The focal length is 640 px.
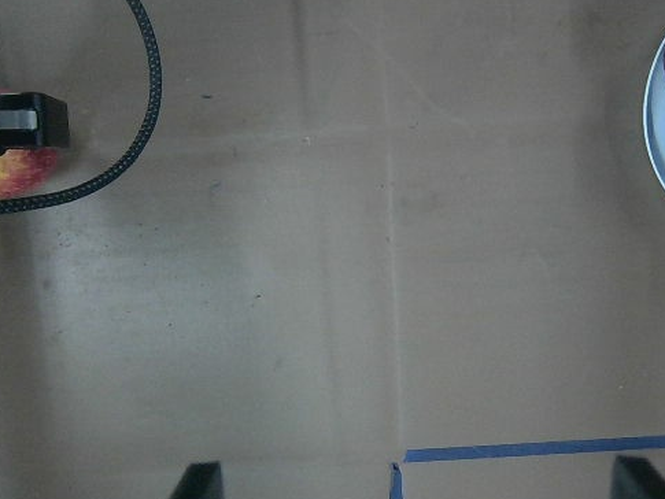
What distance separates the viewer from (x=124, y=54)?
42.6 centimetres

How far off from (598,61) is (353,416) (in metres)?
0.298

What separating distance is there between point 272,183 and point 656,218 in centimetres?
26.5

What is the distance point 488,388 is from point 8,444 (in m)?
0.351

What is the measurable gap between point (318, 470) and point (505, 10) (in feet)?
1.140

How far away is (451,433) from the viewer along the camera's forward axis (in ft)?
1.513

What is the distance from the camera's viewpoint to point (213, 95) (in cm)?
42.8

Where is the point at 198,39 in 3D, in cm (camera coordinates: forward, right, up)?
(42.2, -8.8, 13.8)

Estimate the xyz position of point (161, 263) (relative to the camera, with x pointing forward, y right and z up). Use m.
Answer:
(0.449, -0.119, -0.010)

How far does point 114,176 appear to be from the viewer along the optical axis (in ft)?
1.444

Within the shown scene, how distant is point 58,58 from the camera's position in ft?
1.405

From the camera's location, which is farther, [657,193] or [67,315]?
[67,315]

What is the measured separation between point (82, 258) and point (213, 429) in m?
0.153

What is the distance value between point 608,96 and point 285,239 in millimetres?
237

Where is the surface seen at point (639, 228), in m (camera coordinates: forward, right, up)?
(0.429, 0.212, 0.015)

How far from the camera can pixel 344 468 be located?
1.539 feet

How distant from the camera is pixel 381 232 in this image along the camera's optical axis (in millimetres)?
438

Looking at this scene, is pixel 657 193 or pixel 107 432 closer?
pixel 657 193

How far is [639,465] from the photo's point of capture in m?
0.134

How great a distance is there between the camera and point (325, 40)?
16.47 inches

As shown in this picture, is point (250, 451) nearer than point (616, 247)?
No
